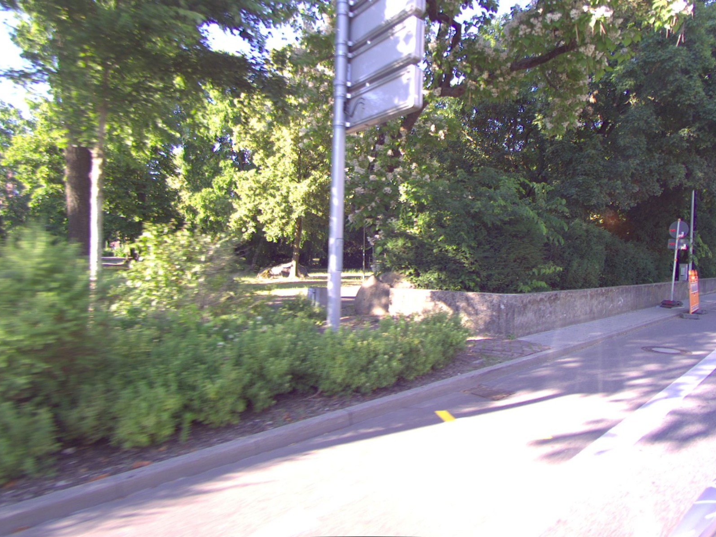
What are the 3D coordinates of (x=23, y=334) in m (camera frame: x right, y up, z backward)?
(-2.13, -0.41, -2.88)

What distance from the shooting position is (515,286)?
33.3 ft

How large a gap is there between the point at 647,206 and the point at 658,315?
34.4ft

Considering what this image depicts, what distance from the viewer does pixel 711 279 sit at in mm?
21932

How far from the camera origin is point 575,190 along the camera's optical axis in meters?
14.3

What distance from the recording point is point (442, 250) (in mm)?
9870

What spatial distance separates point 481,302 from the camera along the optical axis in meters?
8.53

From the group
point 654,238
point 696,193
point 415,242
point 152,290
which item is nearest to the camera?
point 152,290

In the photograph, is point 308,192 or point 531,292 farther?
point 308,192

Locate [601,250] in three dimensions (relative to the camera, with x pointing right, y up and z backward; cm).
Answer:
(811, 59, -1464)

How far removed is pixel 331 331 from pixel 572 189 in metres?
10.5

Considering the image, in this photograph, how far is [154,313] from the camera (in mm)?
5640

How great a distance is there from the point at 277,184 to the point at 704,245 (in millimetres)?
23393

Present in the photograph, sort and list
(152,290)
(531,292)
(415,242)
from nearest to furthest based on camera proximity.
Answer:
(152,290) → (531,292) → (415,242)

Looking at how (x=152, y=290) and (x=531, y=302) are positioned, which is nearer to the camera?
(x=152, y=290)

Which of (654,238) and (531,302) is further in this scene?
(654,238)

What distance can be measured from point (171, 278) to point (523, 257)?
7774 millimetres

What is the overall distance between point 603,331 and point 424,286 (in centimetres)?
385

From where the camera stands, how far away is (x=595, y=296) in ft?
36.0

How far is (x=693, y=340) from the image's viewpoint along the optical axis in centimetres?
866

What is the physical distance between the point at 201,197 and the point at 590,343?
28.1 meters

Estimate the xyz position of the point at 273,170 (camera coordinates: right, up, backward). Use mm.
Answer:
(-4642, 5202, -24460)

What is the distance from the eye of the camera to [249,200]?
73.7 feet
